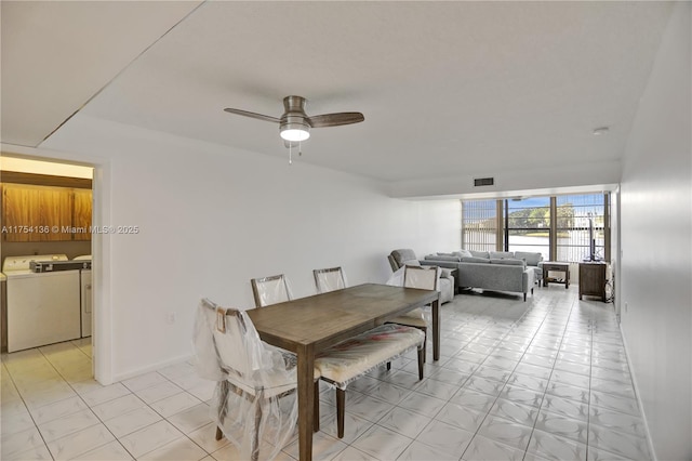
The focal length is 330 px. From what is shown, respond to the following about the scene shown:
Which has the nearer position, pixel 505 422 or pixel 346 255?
pixel 505 422

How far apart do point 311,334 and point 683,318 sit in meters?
1.76

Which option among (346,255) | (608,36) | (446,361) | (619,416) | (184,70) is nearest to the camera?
(608,36)

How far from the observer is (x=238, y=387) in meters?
2.05

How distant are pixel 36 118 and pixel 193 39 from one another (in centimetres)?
115

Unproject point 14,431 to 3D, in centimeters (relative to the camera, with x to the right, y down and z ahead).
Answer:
(-224, 136, 223)

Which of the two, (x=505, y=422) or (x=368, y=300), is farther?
(x=368, y=300)

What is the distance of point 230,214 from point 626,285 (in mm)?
4483

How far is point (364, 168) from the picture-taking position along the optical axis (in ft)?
17.3

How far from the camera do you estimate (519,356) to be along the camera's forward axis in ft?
11.5

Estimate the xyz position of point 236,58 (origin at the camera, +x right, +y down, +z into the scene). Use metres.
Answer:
(-0.62, -0.97, 1.87)

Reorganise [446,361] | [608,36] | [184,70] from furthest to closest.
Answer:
[446,361]
[184,70]
[608,36]

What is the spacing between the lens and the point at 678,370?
55.3 inches

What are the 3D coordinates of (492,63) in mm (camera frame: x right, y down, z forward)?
(848, -967, 1913)

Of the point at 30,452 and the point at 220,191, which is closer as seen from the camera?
the point at 30,452

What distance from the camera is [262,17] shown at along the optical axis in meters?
1.50

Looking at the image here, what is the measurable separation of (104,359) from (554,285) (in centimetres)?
886

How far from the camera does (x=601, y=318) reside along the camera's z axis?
16.1 feet

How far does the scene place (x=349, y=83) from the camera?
7.21 ft

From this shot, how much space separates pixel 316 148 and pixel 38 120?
252cm

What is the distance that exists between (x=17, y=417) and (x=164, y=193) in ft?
6.69

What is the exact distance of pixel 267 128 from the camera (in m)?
3.15

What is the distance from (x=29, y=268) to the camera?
4.07 m
